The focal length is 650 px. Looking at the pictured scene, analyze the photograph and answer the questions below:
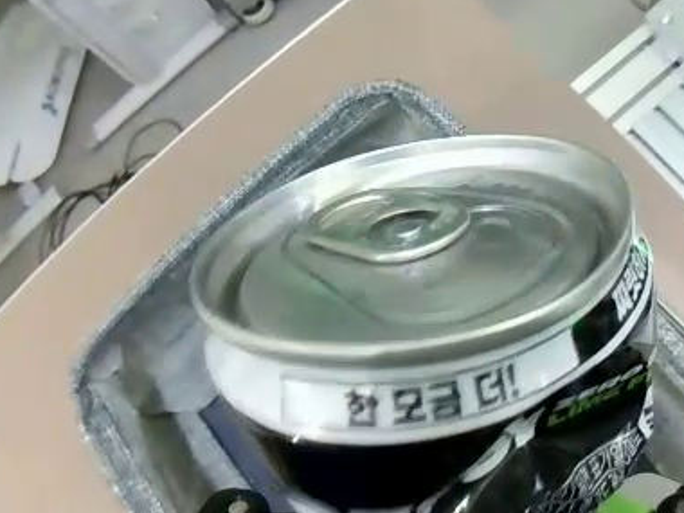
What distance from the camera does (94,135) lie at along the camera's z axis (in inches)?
63.65

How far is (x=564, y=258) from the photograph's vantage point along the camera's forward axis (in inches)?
3.72

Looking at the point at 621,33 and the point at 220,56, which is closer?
the point at 621,33

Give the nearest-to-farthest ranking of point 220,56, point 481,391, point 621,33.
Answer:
point 481,391 < point 621,33 < point 220,56

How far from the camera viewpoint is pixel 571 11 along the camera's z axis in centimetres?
130.8

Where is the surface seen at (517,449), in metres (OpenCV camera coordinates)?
(0.025, 0.027, 0.088)

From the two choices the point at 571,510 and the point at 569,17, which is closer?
the point at 571,510

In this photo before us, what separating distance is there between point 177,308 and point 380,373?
0.252 metres

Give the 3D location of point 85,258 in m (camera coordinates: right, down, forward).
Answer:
(-0.170, 0.001, 0.411)

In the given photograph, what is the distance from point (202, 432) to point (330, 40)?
247 millimetres

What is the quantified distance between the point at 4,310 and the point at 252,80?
0.238 meters

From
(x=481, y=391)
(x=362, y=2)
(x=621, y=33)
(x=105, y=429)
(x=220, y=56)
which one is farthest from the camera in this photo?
(x=220, y=56)

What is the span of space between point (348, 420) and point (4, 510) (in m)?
0.405

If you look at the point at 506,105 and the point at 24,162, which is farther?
the point at 24,162

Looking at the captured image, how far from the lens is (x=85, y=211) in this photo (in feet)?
5.124

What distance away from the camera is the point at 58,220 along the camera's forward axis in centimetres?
158.7

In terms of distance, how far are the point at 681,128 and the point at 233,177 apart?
333 millimetres

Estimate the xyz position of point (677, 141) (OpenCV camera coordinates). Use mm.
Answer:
(253, -88, 445)

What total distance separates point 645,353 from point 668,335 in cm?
14.9

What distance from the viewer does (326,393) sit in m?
0.088

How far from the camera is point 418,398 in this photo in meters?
0.086

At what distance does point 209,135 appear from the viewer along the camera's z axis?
40.4 cm

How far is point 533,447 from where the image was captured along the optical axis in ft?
0.289
